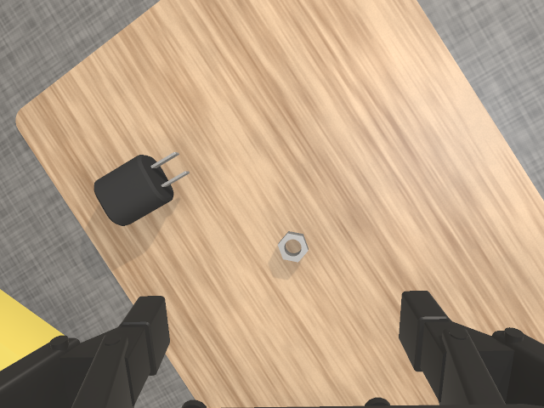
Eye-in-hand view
Along the camera's viewing axis, the charger at x=135, y=189 is 214 mm out.
From where the picture was taken, the point at x=458, y=207 is about 222 mm away.
The camera is separated from the nut at x=288, y=254 by 229 mm.
The estimated depth of the point at x=144, y=41 from the camera is 234 mm.
The distance from the camera to the point at x=321, y=360 is 240 mm.
In this image, the depth of the point at x=58, y=165 is roughly 248 mm.
The depth of the point at x=286, y=88 is 227 mm.
